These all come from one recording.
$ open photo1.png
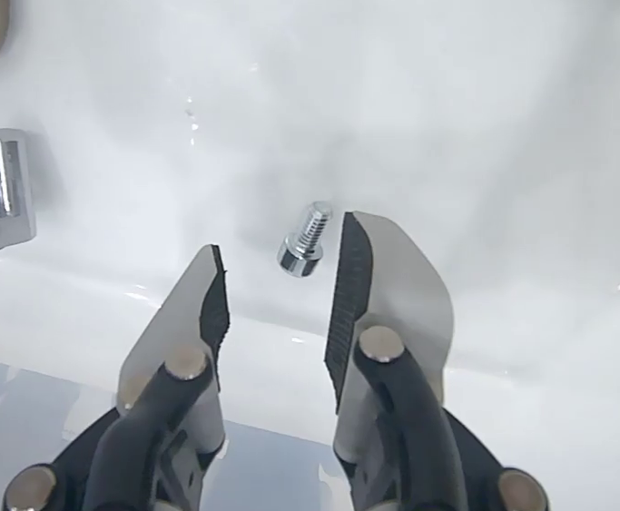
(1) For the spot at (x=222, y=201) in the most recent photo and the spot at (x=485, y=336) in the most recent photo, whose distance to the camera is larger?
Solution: The spot at (x=485, y=336) in the most recent photo.
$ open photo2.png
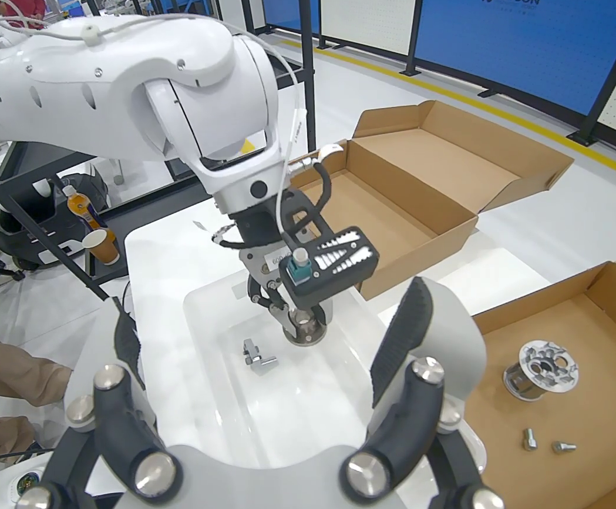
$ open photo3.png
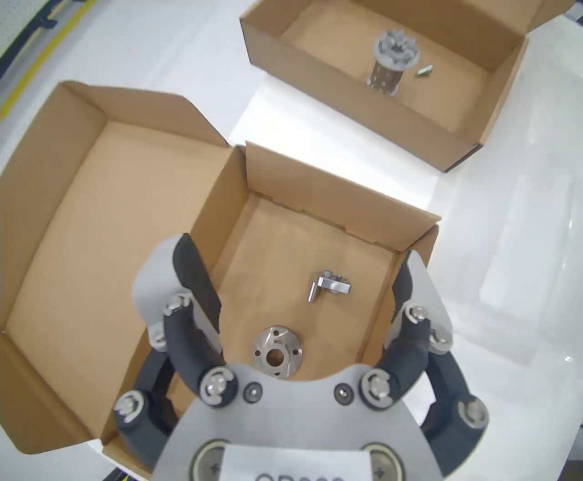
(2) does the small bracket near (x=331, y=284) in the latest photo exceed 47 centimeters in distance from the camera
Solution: No.
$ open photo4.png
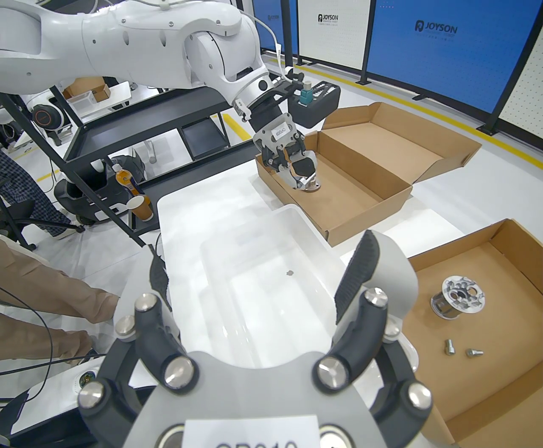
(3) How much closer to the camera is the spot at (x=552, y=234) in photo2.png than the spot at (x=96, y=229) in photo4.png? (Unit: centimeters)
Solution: 24.9 centimeters.
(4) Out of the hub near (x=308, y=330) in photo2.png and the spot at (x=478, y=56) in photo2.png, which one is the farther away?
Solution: The spot at (x=478, y=56) in photo2.png.
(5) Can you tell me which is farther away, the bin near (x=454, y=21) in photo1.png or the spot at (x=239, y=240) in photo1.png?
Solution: The spot at (x=239, y=240) in photo1.png.
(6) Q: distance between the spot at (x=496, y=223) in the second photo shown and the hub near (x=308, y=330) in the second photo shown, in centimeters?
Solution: 132.0 centimeters.
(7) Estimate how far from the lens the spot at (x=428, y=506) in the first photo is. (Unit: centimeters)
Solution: 6.4 centimeters.
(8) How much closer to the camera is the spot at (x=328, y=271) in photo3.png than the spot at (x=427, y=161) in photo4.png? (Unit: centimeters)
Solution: 21.2 centimeters.
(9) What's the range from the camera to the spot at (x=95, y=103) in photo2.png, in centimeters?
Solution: 19.4 centimeters.
